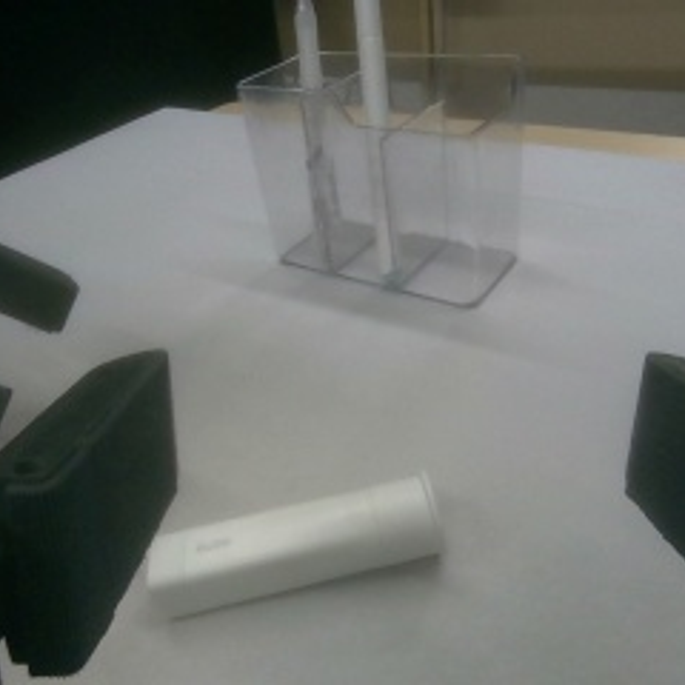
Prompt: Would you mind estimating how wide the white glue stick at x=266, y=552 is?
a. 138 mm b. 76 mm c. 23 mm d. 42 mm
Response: c. 23 mm

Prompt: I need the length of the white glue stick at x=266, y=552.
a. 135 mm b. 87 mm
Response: b. 87 mm

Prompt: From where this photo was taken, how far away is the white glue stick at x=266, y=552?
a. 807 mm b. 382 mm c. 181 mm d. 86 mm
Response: c. 181 mm

